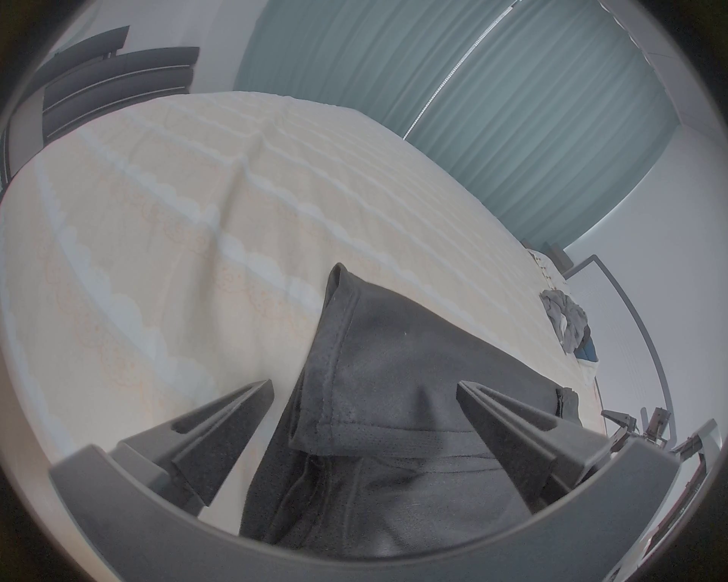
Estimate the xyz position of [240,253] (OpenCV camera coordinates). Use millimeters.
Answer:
(-75, -23, 109)

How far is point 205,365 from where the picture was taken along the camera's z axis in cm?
7.0

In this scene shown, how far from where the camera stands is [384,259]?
0.598 feet

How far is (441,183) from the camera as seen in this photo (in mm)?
606

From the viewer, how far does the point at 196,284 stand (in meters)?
0.09

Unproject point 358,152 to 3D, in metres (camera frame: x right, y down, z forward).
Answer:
(-0.008, -0.270, 0.337)

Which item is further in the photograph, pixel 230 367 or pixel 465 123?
pixel 465 123

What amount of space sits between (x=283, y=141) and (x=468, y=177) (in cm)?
150.6

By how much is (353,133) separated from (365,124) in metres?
0.37

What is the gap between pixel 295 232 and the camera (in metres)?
0.14

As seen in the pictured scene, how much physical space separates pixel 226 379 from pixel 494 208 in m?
1.82

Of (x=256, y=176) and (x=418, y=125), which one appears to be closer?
(x=256, y=176)

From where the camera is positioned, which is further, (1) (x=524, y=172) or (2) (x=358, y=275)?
(1) (x=524, y=172)

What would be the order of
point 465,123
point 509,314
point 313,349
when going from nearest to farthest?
point 313,349 < point 509,314 < point 465,123

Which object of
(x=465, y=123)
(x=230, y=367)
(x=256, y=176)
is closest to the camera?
(x=230, y=367)

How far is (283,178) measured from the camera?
171mm

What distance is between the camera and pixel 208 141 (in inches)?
5.71

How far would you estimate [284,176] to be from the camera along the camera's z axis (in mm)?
174

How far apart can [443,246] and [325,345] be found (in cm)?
24.2

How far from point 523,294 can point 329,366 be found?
0.53 meters

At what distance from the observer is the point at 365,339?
0.388ft

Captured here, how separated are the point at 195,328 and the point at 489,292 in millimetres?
349

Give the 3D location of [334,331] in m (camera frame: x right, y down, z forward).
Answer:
(-0.016, 0.023, 0.110)
